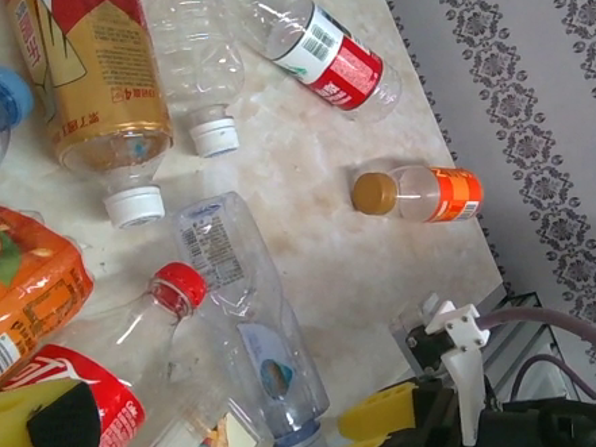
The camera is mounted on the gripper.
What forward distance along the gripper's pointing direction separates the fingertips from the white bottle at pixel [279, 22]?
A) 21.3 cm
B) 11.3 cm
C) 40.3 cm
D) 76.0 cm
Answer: C
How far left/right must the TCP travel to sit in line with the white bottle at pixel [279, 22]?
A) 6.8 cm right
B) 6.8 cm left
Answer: B
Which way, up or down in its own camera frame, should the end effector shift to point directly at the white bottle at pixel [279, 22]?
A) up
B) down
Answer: A
